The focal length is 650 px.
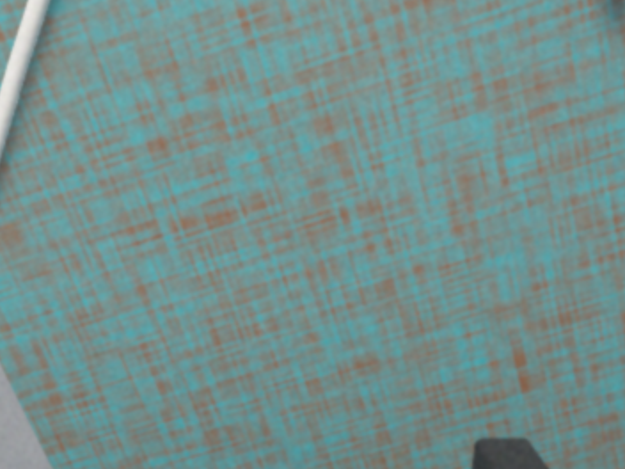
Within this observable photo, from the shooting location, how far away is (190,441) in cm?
21.1

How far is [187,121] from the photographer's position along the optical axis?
7.03 inches

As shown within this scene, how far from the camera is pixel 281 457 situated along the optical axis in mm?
217

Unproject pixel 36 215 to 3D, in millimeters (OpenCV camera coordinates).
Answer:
(-80, -5, 181)

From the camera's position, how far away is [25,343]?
0.193 meters

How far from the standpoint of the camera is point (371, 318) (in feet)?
0.673

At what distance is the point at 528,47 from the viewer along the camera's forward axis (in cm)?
18.5

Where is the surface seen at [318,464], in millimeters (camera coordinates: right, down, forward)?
(1, 76, 220)

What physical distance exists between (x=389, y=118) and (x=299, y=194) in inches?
1.29

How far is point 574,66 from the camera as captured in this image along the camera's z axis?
188 millimetres

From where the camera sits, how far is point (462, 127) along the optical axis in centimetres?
18.9

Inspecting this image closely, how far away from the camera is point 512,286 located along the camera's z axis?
0.207m

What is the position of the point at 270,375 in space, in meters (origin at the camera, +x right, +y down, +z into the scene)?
(-0.014, 0.045, 0.207)
